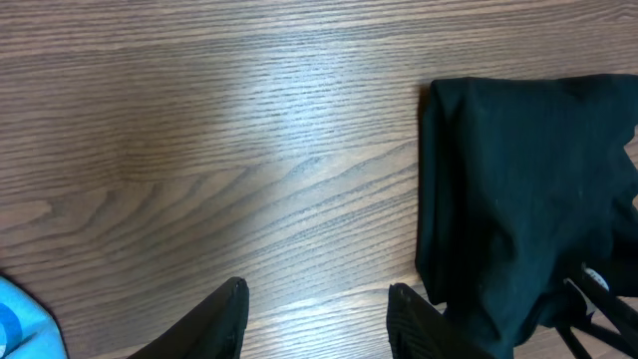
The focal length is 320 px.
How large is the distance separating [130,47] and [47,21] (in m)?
0.046

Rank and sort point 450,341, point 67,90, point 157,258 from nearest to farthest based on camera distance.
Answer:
point 450,341 < point 67,90 < point 157,258

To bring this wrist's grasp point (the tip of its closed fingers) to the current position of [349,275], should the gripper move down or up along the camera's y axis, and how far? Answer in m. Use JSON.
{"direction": "down", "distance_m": 0.048}

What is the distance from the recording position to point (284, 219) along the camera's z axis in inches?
10.03

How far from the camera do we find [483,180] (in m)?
0.246

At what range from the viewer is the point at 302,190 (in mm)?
253

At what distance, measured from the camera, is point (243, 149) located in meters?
0.237

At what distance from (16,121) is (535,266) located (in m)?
0.384

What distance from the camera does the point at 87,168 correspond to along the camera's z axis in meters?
0.216

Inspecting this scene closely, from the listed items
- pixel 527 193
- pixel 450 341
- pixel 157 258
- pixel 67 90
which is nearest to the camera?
pixel 450 341

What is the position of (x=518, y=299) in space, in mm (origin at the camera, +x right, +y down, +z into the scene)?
(153, 92, 247)

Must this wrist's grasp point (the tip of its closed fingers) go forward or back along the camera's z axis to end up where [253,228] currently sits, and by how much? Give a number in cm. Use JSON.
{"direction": "forward", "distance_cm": 15.5}

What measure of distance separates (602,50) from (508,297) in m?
0.243

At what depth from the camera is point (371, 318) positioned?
292mm

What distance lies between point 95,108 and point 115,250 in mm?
100

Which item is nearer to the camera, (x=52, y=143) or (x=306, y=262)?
(x=52, y=143)

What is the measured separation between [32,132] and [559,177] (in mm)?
396

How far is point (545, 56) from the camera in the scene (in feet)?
0.921

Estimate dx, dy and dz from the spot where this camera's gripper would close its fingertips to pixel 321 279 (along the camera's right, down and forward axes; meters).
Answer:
(0.002, 0.050, 0.177)

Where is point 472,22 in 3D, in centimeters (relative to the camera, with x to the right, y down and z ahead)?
(12.2, -12.7, 25.9)

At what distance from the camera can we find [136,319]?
0.797ft

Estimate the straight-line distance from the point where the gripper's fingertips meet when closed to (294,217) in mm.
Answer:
162

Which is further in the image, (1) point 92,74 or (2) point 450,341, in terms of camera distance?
(1) point 92,74

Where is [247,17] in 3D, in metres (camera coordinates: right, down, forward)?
(-0.050, -0.112, 0.220)

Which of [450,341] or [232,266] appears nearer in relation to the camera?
[450,341]

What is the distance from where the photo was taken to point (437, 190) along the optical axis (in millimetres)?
277

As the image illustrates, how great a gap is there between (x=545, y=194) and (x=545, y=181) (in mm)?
11
